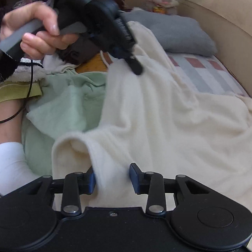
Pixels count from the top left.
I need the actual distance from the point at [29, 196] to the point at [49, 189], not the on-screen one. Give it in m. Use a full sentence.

The actual distance between the point at [29, 196] and the point at [49, 189] is close to 0.018 m.

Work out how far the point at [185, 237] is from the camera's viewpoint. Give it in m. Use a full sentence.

The point at [185, 237] has a depth from the camera of 0.038 m.

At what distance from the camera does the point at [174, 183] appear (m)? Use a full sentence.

The z-distance from the camera to the point at [174, 183] is 0.089 m.

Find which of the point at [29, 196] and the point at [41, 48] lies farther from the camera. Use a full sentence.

Depth comparison of the point at [29, 196] and the point at [41, 48]: the farther is the point at [41, 48].

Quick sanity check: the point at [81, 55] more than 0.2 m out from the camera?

yes

